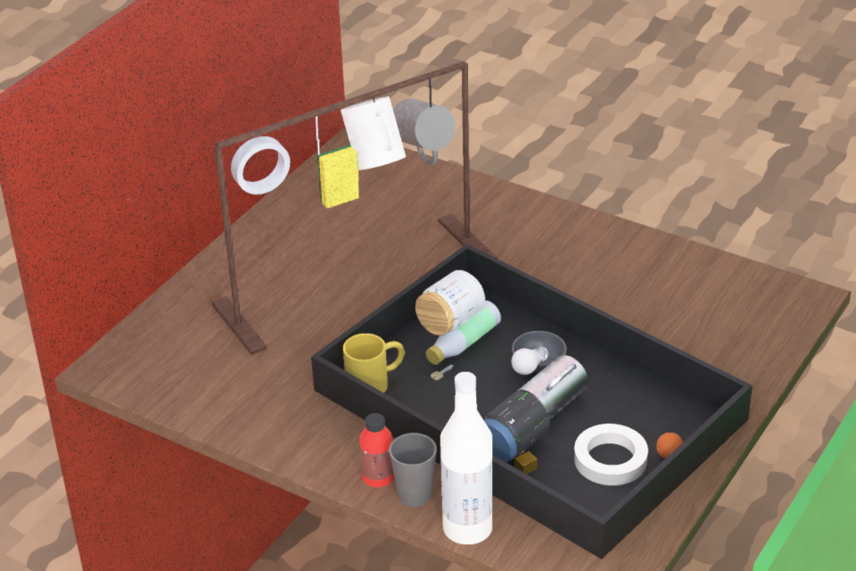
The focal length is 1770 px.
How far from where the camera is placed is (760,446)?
4.104 m

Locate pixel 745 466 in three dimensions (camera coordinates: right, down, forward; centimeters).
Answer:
(72.9, 41.4, 405.5)

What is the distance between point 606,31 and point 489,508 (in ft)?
10.449

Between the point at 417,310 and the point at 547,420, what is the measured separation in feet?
1.057

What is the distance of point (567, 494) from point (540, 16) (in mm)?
3166

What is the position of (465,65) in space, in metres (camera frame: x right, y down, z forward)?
(0.065, -0.379, 3.047)

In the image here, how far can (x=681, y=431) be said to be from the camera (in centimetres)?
286.7

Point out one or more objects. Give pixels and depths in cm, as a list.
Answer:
- cup [413, 467]: 268.6 cm
- mug [370, 359]: 289.8 cm

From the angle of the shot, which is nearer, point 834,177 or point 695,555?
point 695,555

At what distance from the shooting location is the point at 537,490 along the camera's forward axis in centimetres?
268.0

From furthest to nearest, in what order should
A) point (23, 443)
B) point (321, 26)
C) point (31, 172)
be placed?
point (23, 443) > point (321, 26) > point (31, 172)

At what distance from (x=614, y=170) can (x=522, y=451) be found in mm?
2314

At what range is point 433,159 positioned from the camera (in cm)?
311.6

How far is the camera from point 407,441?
274.3 centimetres

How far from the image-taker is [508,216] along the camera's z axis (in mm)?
3348

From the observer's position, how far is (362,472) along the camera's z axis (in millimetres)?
2792

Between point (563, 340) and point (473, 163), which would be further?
point (473, 163)

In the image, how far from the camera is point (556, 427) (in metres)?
2.881
